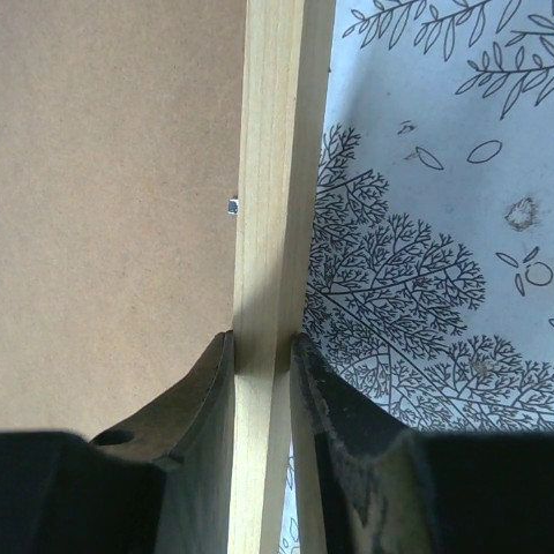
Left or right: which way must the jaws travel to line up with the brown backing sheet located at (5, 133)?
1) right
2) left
2
